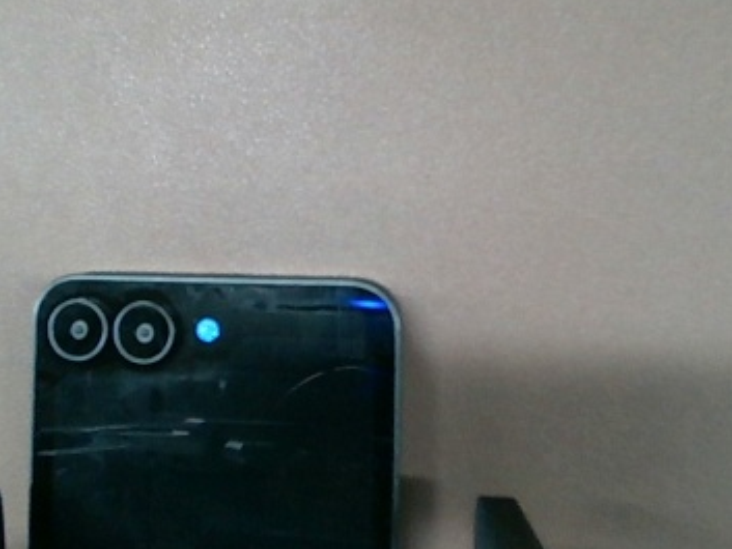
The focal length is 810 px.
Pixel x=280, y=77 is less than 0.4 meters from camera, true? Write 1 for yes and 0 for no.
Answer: 1
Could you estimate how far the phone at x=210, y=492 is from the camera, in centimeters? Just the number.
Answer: 15.5
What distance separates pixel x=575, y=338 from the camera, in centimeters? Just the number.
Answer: 16.5
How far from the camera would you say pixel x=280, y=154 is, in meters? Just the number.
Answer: 0.167
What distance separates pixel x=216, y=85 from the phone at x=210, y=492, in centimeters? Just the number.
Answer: 8.3
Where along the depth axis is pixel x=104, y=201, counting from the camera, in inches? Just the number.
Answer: 6.7
